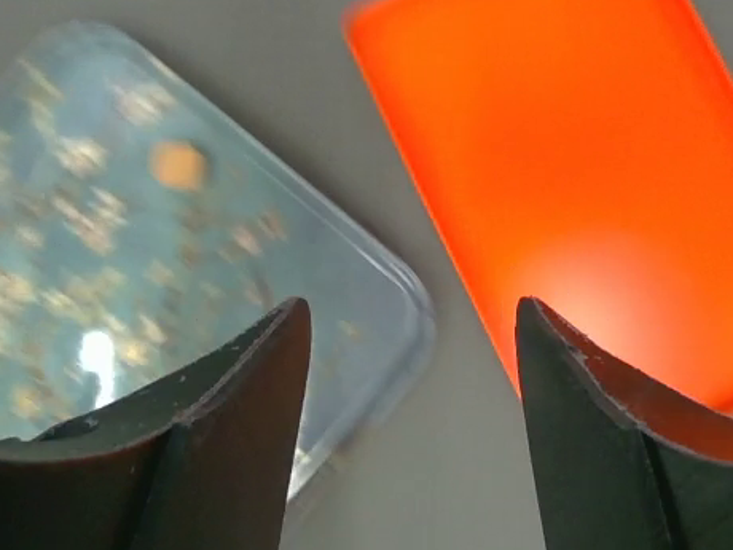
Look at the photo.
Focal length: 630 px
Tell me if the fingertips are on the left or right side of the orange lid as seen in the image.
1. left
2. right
1
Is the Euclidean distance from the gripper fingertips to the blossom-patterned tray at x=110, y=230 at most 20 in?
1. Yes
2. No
1
